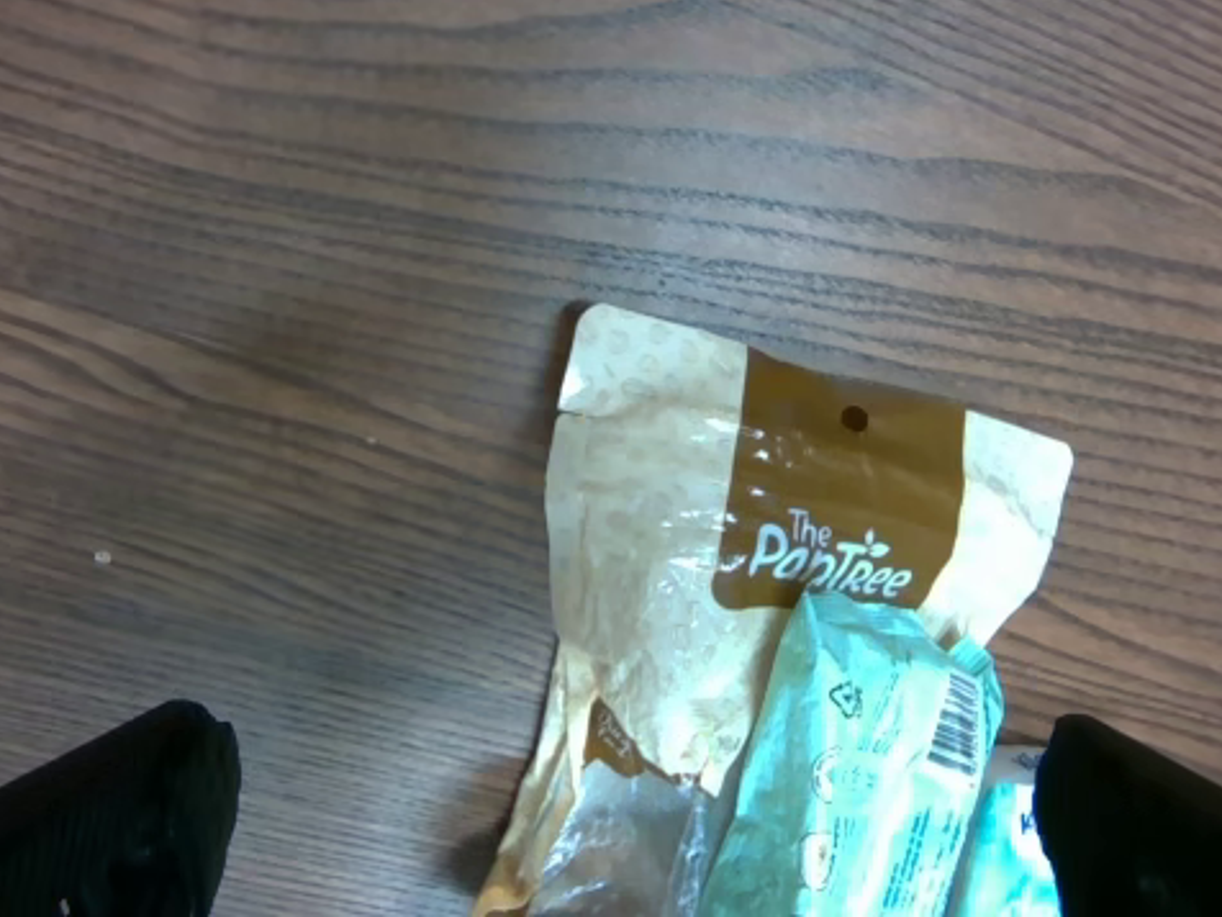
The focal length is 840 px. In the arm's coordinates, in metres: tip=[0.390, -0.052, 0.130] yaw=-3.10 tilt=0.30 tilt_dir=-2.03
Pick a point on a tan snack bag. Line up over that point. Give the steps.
Tan snack bag: at (761, 479)
Where the gripper would land: (560, 514)
Offset right in the image ~ 0.047 m
Offset up in the image ~ 0.008 m
Image right, in the arm's axes = (cos(yaw), sin(yaw)) = (cos(-3.10), sin(-3.10)) = (-0.999, -0.042)
Image up, in the arm's axes = (-sin(yaw), cos(yaw)) = (0.042, -0.999)
Move = offset right * image right + offset up * image up = 0.047 * (-0.999, -0.042) + 0.008 * (0.042, -0.999) = (-0.047, -0.010) m
Goal = tip + move = (0.390, -0.052) + (-0.047, -0.010) = (0.343, -0.062) m
Length of the move = sqrt((-0.047)**2 + (-0.010)**2) = 0.048 m
Lined up before moving (within 0.02 m)? 0.048 >= 0.02, so no
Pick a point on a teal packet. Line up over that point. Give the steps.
Teal packet: at (869, 748)
Where the gripper would land: (560, 514)
Offset right in the image ~ 0.072 m
Offset up in the image ~ -0.056 m
Image right, in the arm's axes = (cos(yaw), sin(yaw)) = (cos(-3.10), sin(-3.10)) = (-0.999, -0.042)
Image up, in the arm's axes = (-sin(yaw), cos(yaw)) = (0.042, -0.999)
Move = offset right * image right + offset up * image up = 0.072 * (-0.999, -0.042) + (-0.056) * (0.042, -0.999) = (-0.074, 0.053) m
Goal = tip + move = (0.390, -0.052) + (-0.074, 0.053) = (0.316, 0.001) m
Length of the move = sqrt((-0.074)**2 + 0.053**2) = 0.091 m
Lined up before moving (within 0.02 m)? 0.091 >= 0.02, so no
